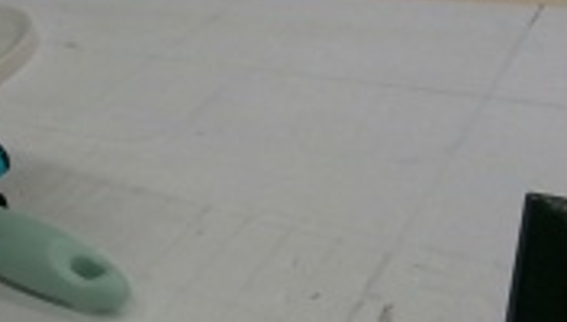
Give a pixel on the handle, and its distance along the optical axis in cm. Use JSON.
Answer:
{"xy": [46, 262], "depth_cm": 24.1}

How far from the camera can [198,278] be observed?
0.26 metres

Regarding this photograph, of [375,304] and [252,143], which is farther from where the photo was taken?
[252,143]

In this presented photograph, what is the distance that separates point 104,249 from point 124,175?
0.06 metres

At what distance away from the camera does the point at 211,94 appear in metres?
0.39

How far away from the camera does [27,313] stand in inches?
9.63

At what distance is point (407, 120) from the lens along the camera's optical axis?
349 mm

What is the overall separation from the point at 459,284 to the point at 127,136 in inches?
7.28

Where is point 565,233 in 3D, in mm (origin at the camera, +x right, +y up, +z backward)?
(35, -9, -94)

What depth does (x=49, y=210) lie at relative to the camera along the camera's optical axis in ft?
0.99

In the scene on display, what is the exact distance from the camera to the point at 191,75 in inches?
16.35

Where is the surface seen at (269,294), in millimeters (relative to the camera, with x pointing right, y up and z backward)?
(-6, -48, -248)

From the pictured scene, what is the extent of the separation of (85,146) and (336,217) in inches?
5.62

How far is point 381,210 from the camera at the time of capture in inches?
11.33

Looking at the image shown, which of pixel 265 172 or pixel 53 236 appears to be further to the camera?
pixel 265 172

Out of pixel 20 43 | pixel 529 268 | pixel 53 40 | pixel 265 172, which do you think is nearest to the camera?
pixel 529 268

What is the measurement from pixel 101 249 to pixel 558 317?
21.2 cm

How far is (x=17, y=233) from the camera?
0.25 meters
